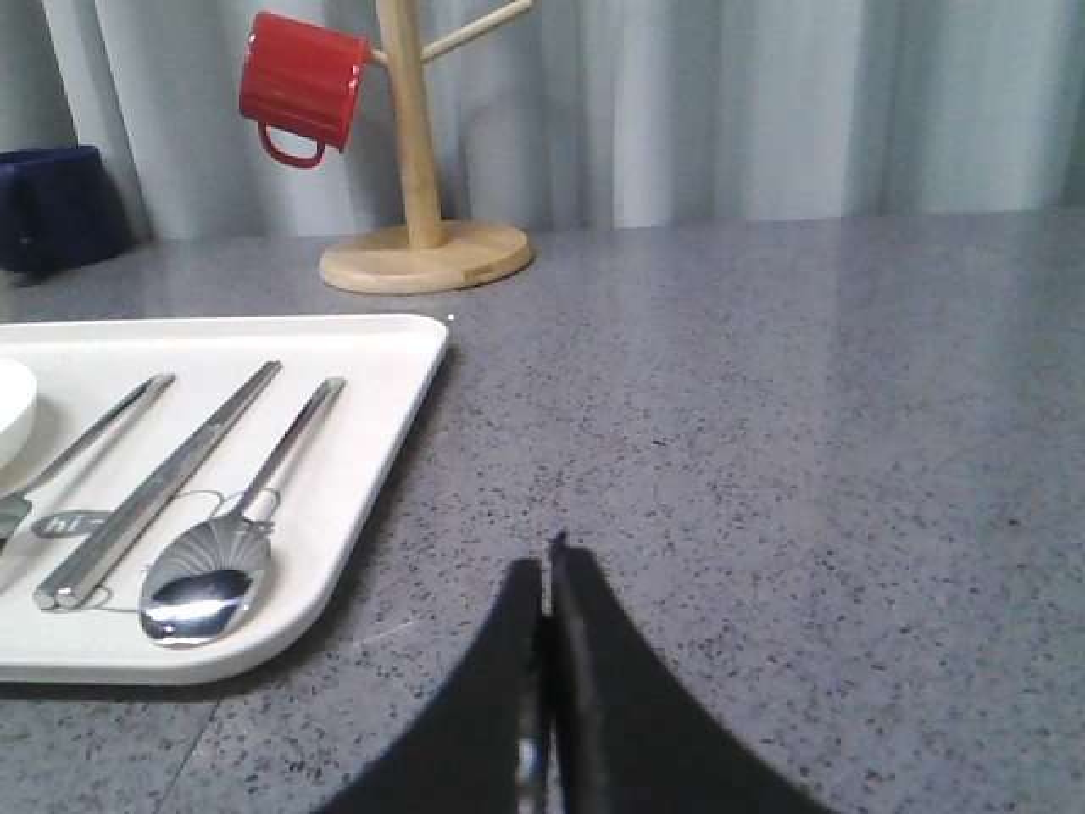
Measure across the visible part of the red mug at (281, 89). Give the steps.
True size ≈ 6.6 cm
Endpoints: (241, 79), (353, 107)
Size in pixels = sqrt((353 - 241)^2 + (107 - 79)^2) = 115 px
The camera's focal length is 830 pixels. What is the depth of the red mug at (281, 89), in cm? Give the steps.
Distance from the camera = focal length * true size / size in pixels = 830 * 6.6 / 115 = 47.6 cm
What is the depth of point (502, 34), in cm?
60.4
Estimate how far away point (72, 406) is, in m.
0.40
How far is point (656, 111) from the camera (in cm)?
61.8
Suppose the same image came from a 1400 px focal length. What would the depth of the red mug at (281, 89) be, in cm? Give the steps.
Distance from the camera = focal length * true size / size in pixels = 1400 * 6.6 / 115 = 80.3 cm
